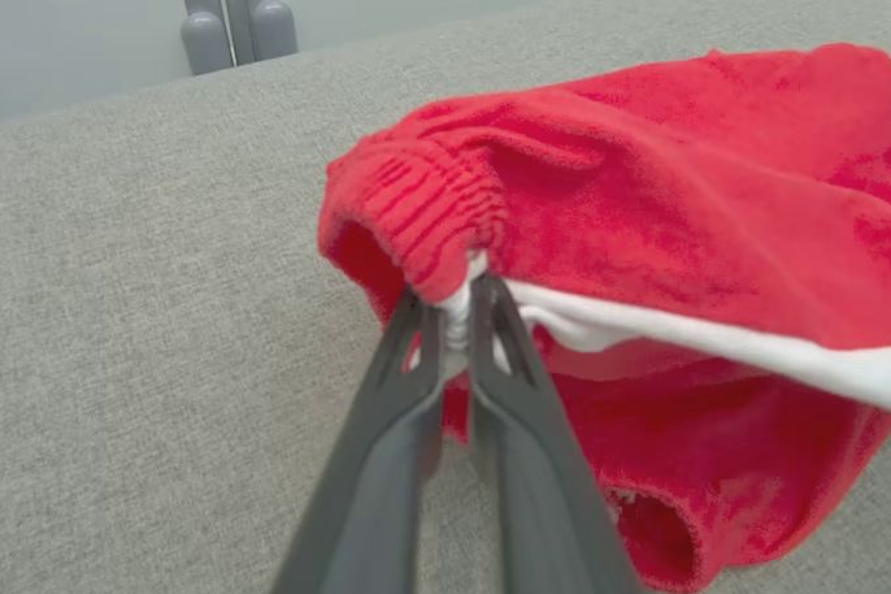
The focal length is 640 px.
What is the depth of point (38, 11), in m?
0.531
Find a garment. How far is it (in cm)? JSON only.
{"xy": [809, 209], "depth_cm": 14.1}
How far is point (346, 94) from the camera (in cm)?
32.8
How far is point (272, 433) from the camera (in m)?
0.199
